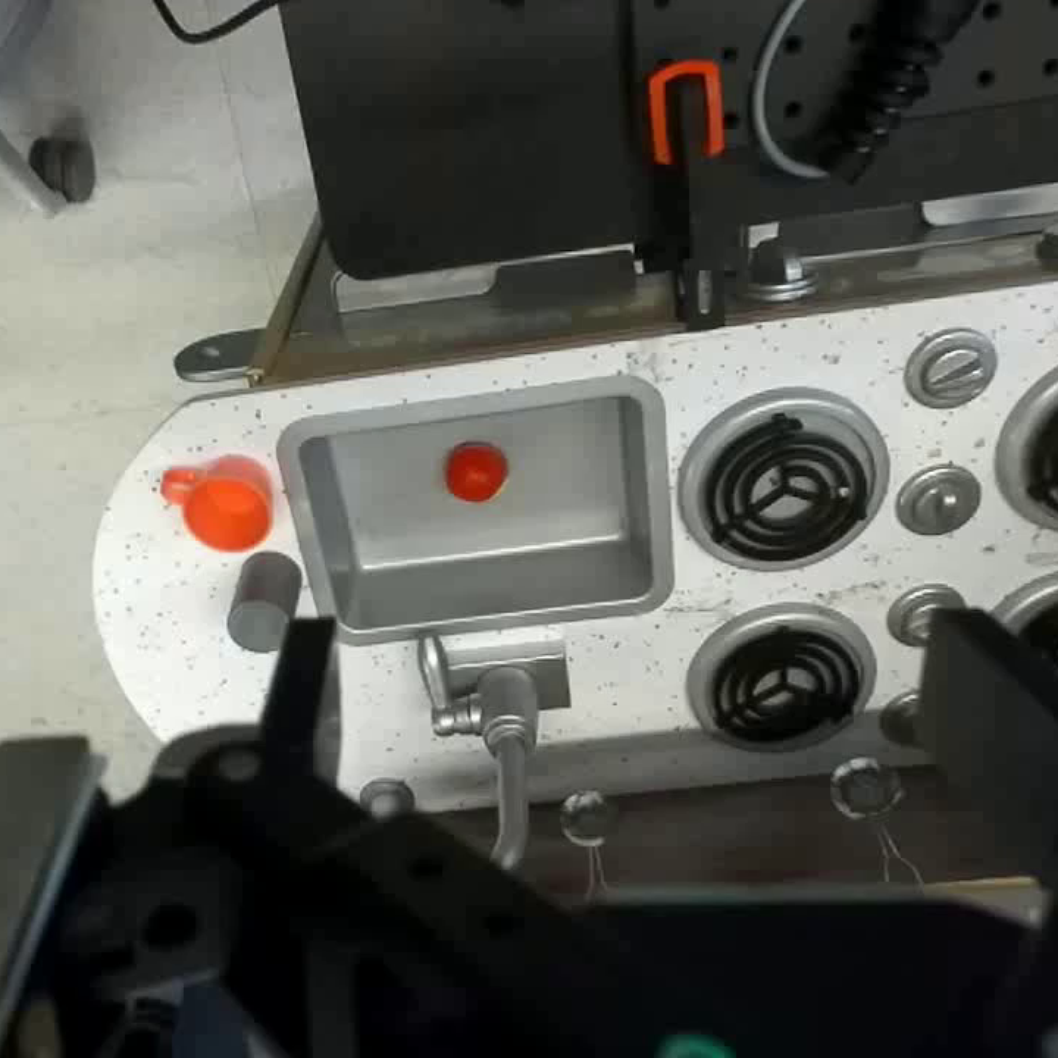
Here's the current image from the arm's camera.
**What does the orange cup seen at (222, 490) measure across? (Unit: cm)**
7.0 cm wide.

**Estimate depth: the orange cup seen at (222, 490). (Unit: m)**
Depth: 0.697 m.

